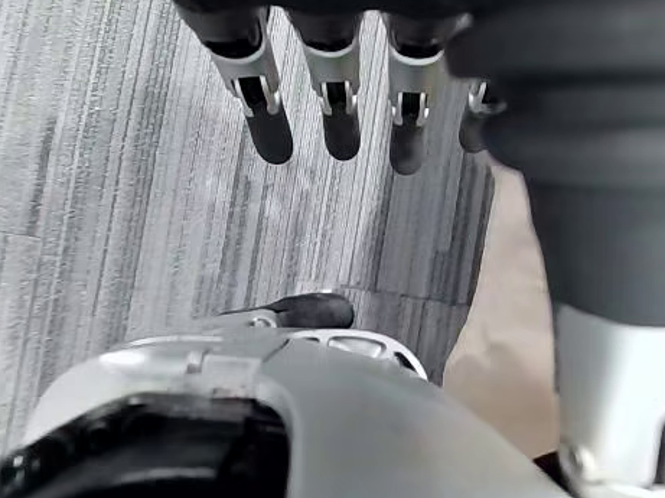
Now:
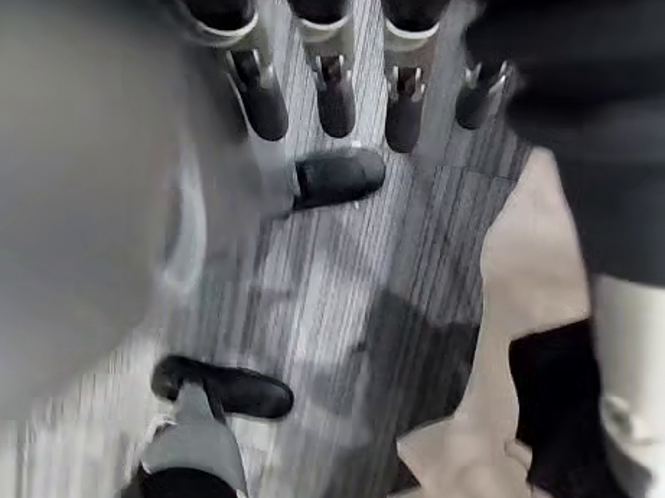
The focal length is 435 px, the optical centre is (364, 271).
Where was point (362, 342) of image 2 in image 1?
hidden
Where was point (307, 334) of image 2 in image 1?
hidden
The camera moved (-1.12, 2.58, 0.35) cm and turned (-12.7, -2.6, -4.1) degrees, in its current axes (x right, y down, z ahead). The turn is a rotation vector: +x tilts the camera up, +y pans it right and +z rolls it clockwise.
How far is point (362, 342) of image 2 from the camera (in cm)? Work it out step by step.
In image 1: hidden, so can't triangulate
Depth ~ 66.9 cm
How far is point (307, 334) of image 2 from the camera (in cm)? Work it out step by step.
In image 1: hidden, so can't triangulate
Depth ~ 66.2 cm
